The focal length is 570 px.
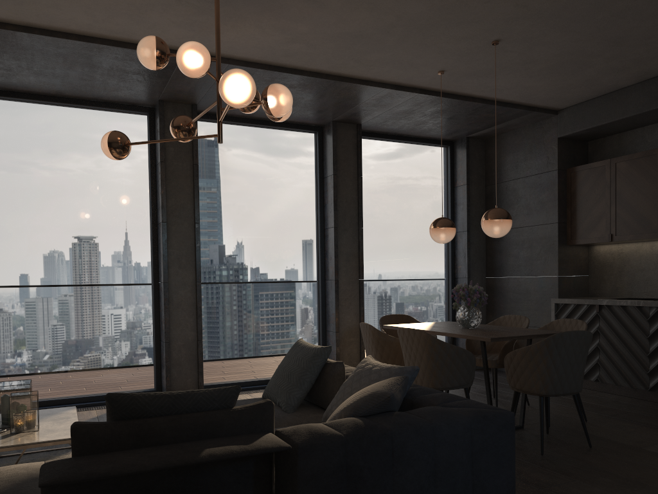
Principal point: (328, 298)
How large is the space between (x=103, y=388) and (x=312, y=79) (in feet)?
11.9

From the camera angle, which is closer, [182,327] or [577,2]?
[577,2]

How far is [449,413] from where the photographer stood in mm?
2537

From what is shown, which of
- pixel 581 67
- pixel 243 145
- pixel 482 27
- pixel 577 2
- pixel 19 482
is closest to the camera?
pixel 19 482

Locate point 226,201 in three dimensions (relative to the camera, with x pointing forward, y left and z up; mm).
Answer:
(6228, 1125, 1068)

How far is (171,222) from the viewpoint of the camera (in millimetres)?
5713

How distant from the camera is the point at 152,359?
5.92 meters

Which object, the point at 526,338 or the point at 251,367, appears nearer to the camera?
the point at 526,338

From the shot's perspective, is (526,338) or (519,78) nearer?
(526,338)

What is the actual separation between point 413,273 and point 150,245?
129 inches

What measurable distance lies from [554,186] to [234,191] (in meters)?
3.61

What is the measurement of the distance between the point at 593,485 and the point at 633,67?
3.84 meters

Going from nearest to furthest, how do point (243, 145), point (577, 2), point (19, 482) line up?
point (19, 482) < point (577, 2) < point (243, 145)

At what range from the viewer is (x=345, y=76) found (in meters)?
5.18

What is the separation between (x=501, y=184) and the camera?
719 cm

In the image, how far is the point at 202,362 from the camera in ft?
19.2

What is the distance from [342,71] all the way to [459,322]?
2447 millimetres

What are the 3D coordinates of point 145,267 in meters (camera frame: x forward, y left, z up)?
(5.87, 1.90, 0.33)

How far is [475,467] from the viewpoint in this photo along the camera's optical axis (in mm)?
2522

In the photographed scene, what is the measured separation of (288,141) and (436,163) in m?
2.08

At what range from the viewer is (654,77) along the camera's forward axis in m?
5.33

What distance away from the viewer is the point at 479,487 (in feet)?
8.28

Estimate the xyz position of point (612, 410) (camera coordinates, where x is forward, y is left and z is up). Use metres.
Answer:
(5.04, -2.52, -0.99)
